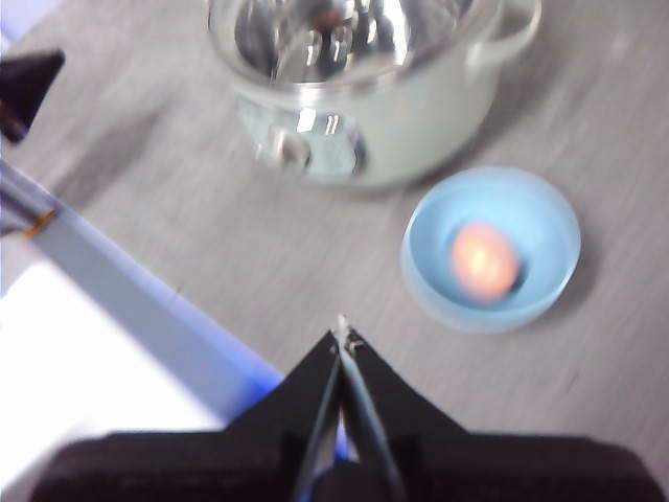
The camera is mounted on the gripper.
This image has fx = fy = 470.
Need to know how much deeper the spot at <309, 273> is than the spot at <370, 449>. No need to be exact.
34 cm farther.
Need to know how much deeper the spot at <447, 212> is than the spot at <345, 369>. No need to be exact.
28 cm farther.
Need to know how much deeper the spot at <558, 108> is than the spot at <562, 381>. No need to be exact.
11 cm farther.
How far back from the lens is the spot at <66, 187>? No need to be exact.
The spot at <66, 187> sits about 55 cm away.
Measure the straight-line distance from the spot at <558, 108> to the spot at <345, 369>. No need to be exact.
~43 cm
